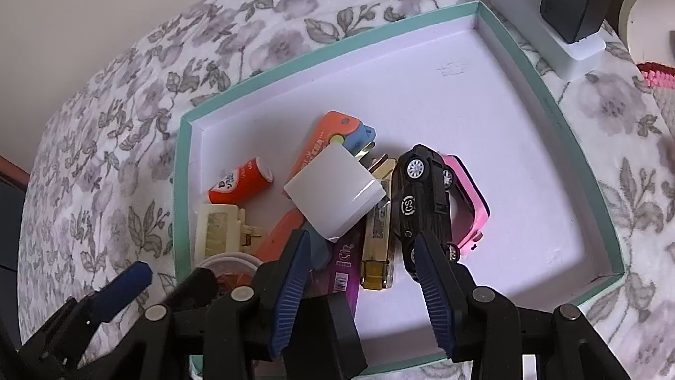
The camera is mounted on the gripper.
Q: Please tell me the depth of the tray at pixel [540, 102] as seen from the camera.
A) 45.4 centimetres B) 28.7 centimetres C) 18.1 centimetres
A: C
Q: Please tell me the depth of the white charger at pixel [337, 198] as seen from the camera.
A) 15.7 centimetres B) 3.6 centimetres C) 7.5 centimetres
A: A
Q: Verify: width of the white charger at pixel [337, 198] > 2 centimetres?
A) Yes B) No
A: A
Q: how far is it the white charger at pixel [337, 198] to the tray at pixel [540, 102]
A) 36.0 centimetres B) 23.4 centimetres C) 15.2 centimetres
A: C
